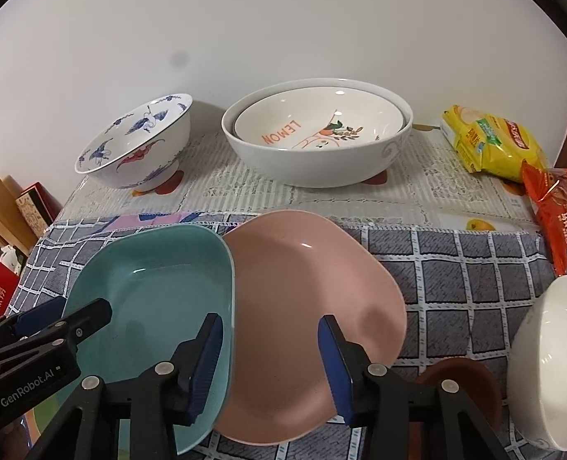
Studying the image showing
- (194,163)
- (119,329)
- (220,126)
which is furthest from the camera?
(220,126)

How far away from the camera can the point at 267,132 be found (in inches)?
11.70

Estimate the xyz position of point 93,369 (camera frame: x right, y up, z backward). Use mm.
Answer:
(-124, -88, -113)

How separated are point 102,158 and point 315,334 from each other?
372 mm

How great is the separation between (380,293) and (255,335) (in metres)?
0.09

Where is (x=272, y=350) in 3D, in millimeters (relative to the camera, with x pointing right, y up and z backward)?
(-6, -77, -151)

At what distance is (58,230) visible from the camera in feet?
0.96

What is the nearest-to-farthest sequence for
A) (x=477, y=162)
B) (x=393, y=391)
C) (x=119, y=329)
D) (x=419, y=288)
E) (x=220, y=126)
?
(x=393, y=391), (x=119, y=329), (x=419, y=288), (x=477, y=162), (x=220, y=126)

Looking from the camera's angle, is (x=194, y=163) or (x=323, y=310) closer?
(x=323, y=310)

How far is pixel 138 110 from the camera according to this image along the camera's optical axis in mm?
328

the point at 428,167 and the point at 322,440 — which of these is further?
the point at 428,167

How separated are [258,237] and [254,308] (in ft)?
0.18

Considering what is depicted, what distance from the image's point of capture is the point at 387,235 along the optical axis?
194 mm

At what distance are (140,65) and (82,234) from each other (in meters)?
0.27

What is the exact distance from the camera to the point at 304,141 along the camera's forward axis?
11.49 inches

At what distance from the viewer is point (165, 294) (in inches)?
5.75

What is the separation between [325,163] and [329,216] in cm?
4.7

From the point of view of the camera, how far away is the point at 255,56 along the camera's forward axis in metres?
0.29

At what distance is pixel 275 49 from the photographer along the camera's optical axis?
0.28 metres

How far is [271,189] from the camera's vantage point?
0.26m

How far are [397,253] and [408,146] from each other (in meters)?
0.18

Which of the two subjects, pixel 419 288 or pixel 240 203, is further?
pixel 240 203

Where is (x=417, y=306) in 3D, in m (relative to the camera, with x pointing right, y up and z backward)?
(0.097, -0.052, -0.159)
